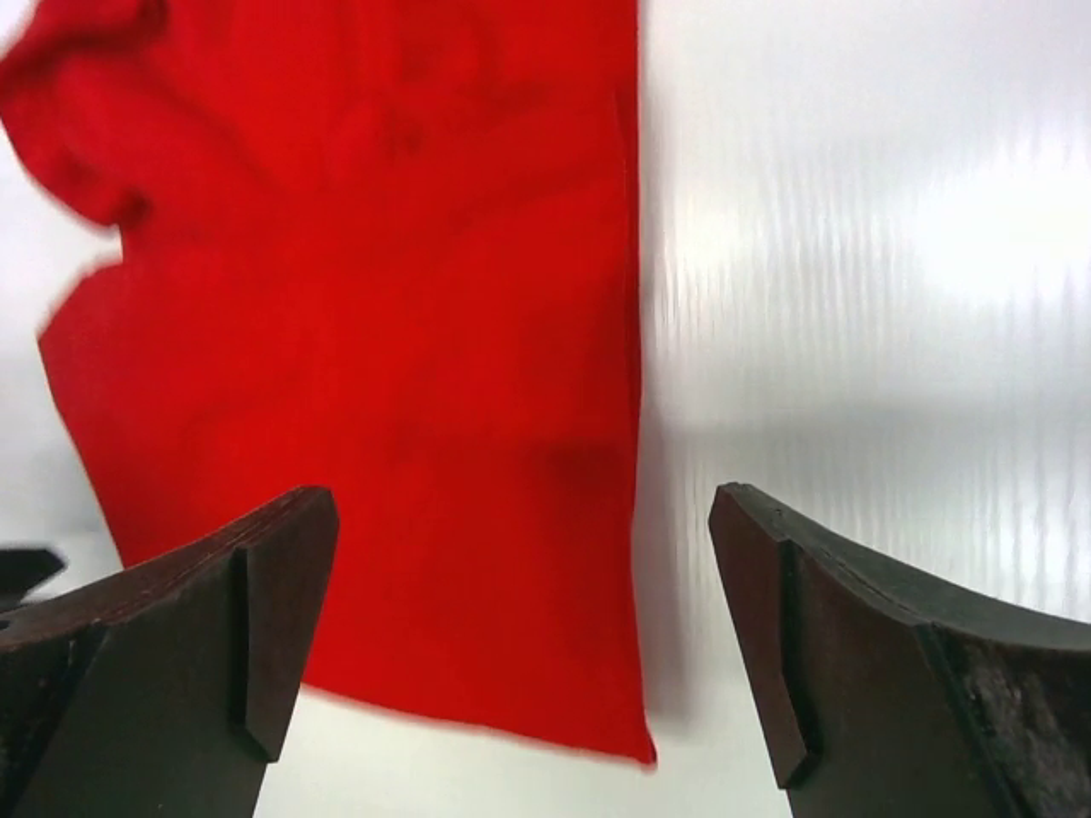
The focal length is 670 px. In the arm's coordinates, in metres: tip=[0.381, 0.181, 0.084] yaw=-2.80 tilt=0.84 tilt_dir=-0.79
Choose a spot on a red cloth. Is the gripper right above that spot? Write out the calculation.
Red cloth: pixel (369, 297)
Where the gripper would land: (613, 455)
Gap right in the picture ≈ -0.086 m
Gap up in the picture ≈ 0.049 m
Picture right, in the arm's axes = (cos(yaw), sin(yaw)) = (cos(-2.80), sin(-2.80)) = (-0.942, -0.335)
Picture up, in the arm's axes = (-sin(yaw), cos(yaw)) = (0.335, -0.942)
Move = gap right * picture right + gap up * picture up = -0.086 * (-0.942, -0.335) + 0.049 * (0.335, -0.942) = (0.097, -0.017) m
Goal = tip + move = (0.381, 0.181) + (0.097, -0.017) = (0.478, 0.164) m
Distance to move = sqrt(0.097^2 + (-0.017)^2) = 0.098 m
Lined up (within 0.02 m)? 0.098 >= 0.02, so no
